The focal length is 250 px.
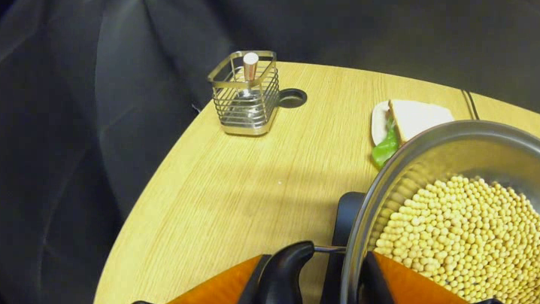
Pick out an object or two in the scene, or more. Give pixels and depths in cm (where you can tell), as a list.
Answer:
- black induction cooktop [347,216]
- wire holder [244,94]
- steel pot [487,147]: 14.4 cm

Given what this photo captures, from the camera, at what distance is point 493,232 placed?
126mm

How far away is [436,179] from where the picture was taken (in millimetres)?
165

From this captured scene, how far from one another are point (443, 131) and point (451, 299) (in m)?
0.138

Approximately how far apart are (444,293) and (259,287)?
0.296 feet

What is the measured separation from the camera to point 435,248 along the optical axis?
133mm

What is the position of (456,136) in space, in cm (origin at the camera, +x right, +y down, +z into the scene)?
(14.3, -1.5, 14.6)

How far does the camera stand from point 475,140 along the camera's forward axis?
0.145m

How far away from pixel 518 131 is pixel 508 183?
0.206ft

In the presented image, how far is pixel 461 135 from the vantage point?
0.145 m

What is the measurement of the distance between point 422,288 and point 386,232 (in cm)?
7.4

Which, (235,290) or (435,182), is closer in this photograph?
(235,290)

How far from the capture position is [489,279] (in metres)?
0.102

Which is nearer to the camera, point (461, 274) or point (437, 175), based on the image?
point (461, 274)

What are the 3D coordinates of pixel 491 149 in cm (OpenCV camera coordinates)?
(19.0, -0.5, 14.3)

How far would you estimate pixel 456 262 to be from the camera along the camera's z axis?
121mm

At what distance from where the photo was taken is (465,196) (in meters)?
0.155

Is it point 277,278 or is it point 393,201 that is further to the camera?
point 393,201
